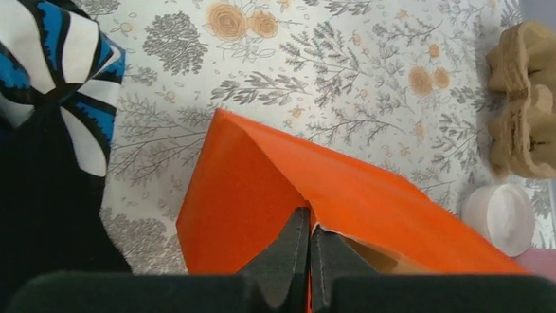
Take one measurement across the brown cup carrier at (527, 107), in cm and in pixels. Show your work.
Real span ~ 21.1 cm
Edge pixels: (525, 22), (529, 177)
Apparent span = sqrt((529 - 525)**2 + (177 - 22)**2) = 155 px
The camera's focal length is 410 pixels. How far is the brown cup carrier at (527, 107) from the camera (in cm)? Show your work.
Depth = focal length * real span / apparent span = 410 * 21.1 / 155 = 55.8 cm
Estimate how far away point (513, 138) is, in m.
0.53
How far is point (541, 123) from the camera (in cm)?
57.6
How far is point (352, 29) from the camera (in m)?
0.50
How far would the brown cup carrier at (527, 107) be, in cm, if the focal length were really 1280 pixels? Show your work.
Depth = focal length * real span / apparent span = 1280 * 21.1 / 155 = 174.2 cm
